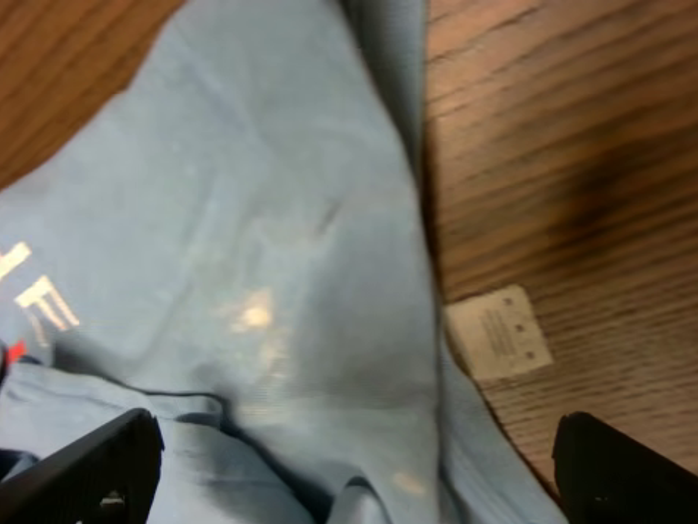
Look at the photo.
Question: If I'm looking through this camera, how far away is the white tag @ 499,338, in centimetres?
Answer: Its depth is about 14.2 cm.

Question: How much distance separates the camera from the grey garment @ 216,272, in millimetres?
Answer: It's roughly 160 mm from the lens.

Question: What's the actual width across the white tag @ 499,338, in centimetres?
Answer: Close to 2.4 cm.

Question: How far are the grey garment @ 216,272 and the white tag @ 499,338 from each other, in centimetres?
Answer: About 9.3 cm, straight-line.

